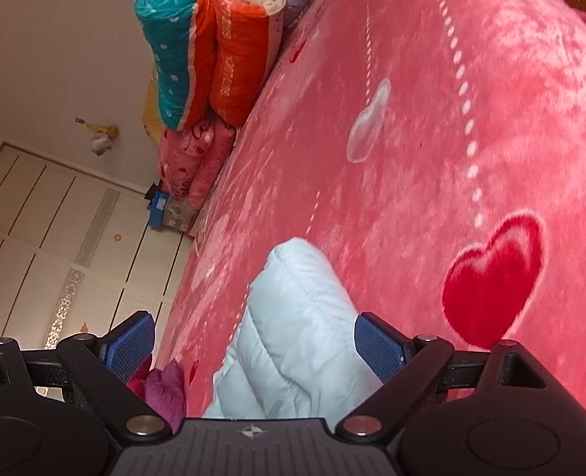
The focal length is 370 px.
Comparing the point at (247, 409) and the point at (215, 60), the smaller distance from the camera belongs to the point at (247, 409).
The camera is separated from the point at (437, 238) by 195 millimeters.
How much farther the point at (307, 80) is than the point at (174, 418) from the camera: 200 millimeters.
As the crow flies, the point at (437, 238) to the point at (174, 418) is 465 millimeters.
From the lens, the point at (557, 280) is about 118 millimeters away.
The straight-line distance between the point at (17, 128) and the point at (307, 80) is 2582 millimeters.
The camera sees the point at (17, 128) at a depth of 2158 millimeters.
